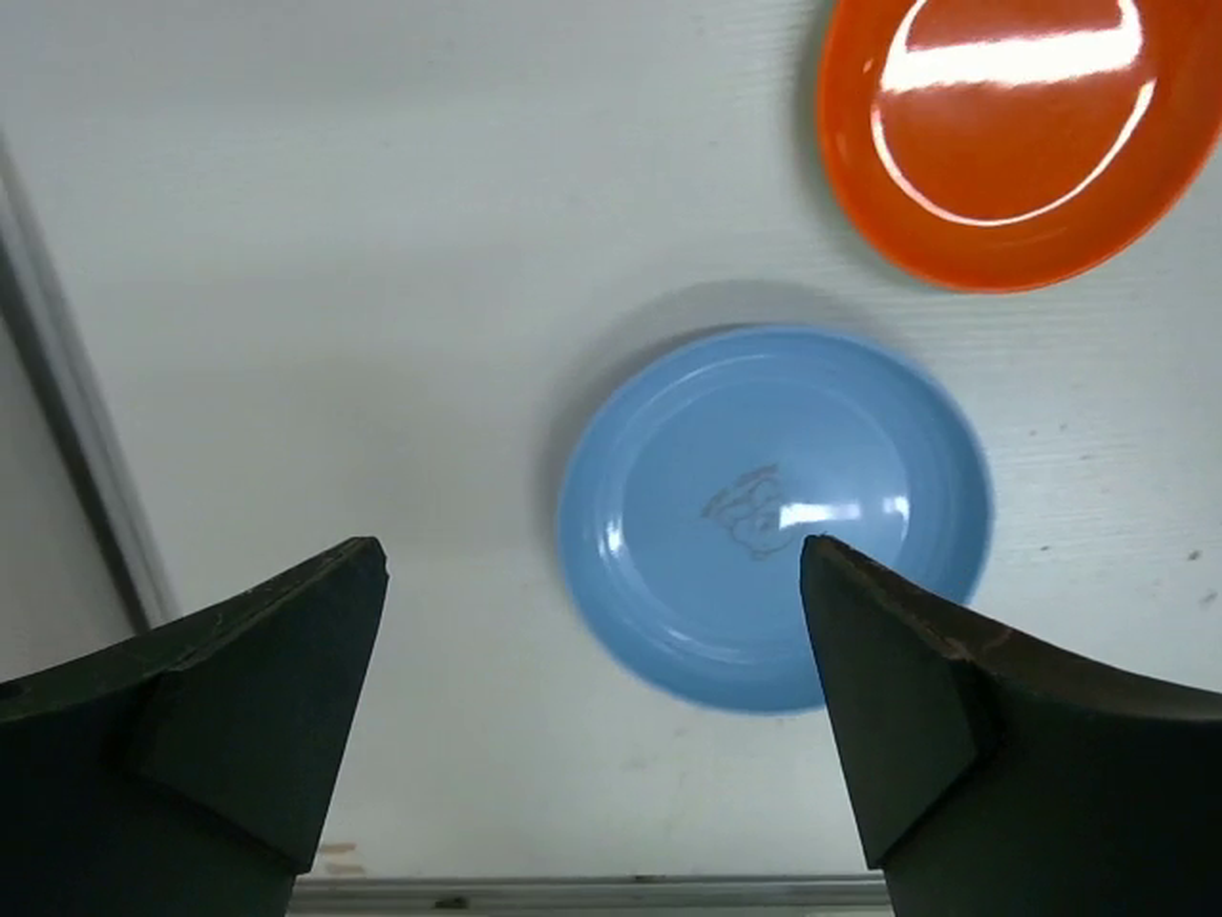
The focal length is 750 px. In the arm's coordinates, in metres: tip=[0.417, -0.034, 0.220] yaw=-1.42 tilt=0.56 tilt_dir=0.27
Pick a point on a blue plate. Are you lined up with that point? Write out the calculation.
Blue plate: at (757, 440)
Going straight down, the gripper lands at: (638, 358)
Offset right in the picture ≈ 0.056 m
Offset up in the picture ≈ -0.038 m
Picture right, in the arm's axes = (cos(yaw), sin(yaw)) = (cos(-1.42), sin(-1.42)) = (0.150, -0.989)
Picture up, in the arm's axes = (-sin(yaw), cos(yaw)) = (0.989, 0.150)
Move = offset right × picture right + offset up × picture up = 0.056 × (0.150, -0.989) + (-0.038) × (0.989, 0.150) = (-0.029, -0.061) m
Goal = tip + move = (0.417, -0.034) + (-0.029, -0.061) = (0.388, -0.095) m
Distance to move = √((-0.029)² + (-0.061)²) = 0.068 m
Lined up (within 0.02 m)? 0.068 ≥ 0.02, so no
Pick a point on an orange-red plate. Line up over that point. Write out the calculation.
Orange-red plate: at (1007, 142)
Going straight down, the gripper lands at: (638, 358)
Offset right in the picture ≈ 0.147 m
Offset up in the picture ≈ 0.089 m
Picture right, in the arm's axes = (cos(yaw), sin(yaw)) = (cos(-1.42), sin(-1.42)) = (0.150, -0.989)
Picture up, in the arm's axes = (-sin(yaw), cos(yaw)) = (0.989, 0.150)
Move = offset right × picture right + offset up × picture up = 0.147 × (0.150, -0.989) + 0.089 × (0.989, 0.150) = (0.110, -0.132) m
Goal = tip + move = (0.417, -0.034) + (0.110, -0.132) = (0.527, -0.166) m
Distance to move = √(0.110² + (-0.132)²) = 0.172 m
Lined up to begin with (within 0.02 m)? 0.172 ≥ 0.02, so no
